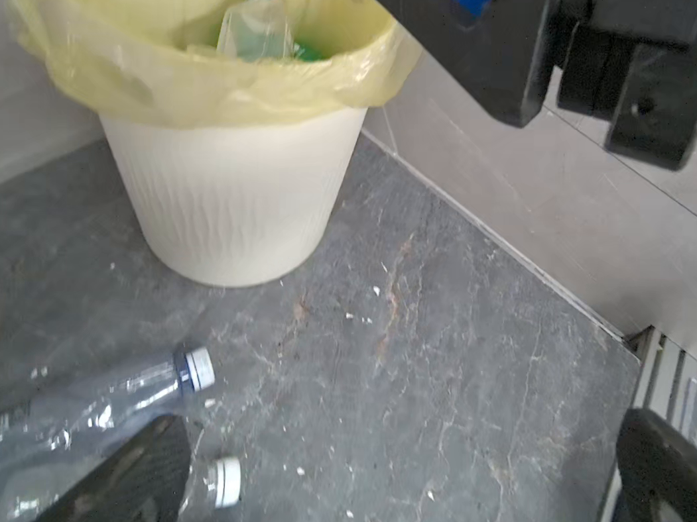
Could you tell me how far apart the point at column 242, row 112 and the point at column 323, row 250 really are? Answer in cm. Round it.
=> 29 centimetres.
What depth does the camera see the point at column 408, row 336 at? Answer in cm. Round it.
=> 54 centimetres.
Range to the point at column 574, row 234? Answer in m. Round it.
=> 0.60 metres.
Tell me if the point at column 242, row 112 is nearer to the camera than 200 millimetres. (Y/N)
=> N.
